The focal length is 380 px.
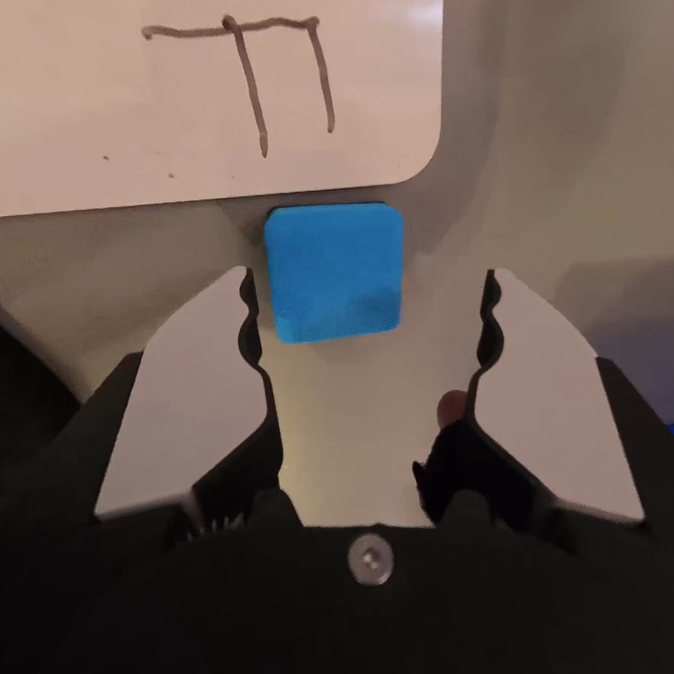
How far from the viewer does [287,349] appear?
0.579 feet

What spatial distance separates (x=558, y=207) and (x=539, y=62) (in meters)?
0.062

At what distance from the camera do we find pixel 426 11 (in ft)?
0.390

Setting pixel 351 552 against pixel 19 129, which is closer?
pixel 351 552

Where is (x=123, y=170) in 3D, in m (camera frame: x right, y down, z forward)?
(-0.072, -0.058, 0.132)

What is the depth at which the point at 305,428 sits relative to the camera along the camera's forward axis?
0.200 m

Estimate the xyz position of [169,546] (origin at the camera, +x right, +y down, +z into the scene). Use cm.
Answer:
(-2.3, 2.9, 6.2)

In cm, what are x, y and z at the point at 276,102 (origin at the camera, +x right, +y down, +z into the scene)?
(-2.0, -8.3, 12.7)

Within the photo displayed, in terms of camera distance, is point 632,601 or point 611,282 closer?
point 632,601

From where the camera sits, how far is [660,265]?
0.187 m

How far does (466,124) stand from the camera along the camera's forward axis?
0.139 meters

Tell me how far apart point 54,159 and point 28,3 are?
43 mm

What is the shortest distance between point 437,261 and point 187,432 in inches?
5.02

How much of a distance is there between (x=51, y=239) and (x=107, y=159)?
0.116 feet

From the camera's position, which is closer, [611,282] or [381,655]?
[381,655]

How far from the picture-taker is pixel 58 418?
6.50 inches

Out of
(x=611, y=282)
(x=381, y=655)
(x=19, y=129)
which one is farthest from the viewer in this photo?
(x=611, y=282)

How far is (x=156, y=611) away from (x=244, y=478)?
24 mm

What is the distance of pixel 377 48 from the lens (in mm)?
123

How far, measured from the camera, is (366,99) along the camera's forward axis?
130 mm

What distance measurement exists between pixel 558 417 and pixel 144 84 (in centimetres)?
15.0

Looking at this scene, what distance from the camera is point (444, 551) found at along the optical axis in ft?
0.174

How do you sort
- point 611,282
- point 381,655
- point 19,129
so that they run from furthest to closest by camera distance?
point 611,282 → point 19,129 → point 381,655
